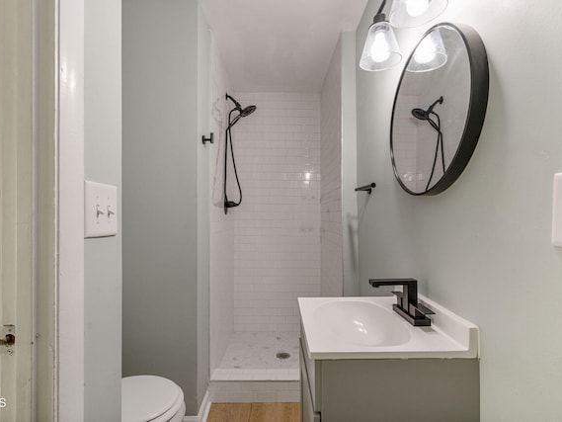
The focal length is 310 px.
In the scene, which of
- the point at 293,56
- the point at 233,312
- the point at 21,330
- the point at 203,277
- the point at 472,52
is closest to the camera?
the point at 21,330

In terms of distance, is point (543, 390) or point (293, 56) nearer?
point (543, 390)

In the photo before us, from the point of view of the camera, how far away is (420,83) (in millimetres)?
1031

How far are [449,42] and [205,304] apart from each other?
1700mm

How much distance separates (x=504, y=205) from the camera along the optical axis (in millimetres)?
659

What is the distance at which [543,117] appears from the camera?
1.82 ft

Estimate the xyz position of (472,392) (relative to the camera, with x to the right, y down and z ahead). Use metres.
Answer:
(0.47, 0.44, 0.74)

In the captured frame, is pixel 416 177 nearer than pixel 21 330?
No

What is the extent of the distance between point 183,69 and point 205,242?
96cm

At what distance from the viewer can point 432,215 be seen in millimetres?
991

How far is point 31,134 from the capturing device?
0.51m

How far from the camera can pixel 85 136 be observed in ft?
2.10

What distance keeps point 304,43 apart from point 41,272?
2088 mm

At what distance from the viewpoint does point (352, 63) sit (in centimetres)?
196

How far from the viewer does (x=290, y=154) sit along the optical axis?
9.50 feet

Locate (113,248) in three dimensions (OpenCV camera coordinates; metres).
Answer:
(-0.40, 0.09, 0.75)

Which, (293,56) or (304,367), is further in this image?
(293,56)

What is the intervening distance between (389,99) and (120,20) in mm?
1032

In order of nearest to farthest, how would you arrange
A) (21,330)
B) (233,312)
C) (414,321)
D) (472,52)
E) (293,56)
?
1. (21,330)
2. (472,52)
3. (414,321)
4. (293,56)
5. (233,312)

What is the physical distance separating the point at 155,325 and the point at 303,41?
6.45 feet

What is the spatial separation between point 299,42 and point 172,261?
5.33 ft

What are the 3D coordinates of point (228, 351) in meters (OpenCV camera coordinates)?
(-0.40, 1.08, 2.40)

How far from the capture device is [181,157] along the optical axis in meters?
1.67
